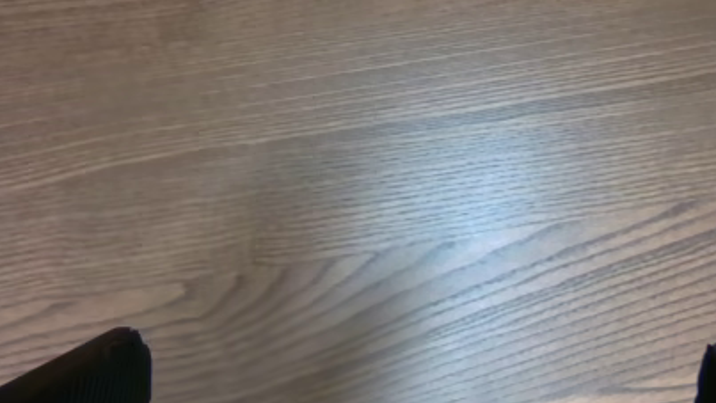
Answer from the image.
The z-distance from the camera to the spot at pixel (677, 38) is 420 millimeters.
In camera coordinates, the spot at pixel (382, 334) has a depth of 406 millimeters.
The camera is separated from the spot at pixel (285, 164) by 421 millimeters.
Between the spot at pixel (677, 38) and the spot at pixel (382, 334), the distance is 321 millimeters.
The spot at pixel (114, 206) lies at roughly 422 millimeters from the camera.
The spot at pixel (532, 59) appears at a camera distance of 422 millimeters.
The spot at pixel (190, 100) is at a depth of 428 millimeters.
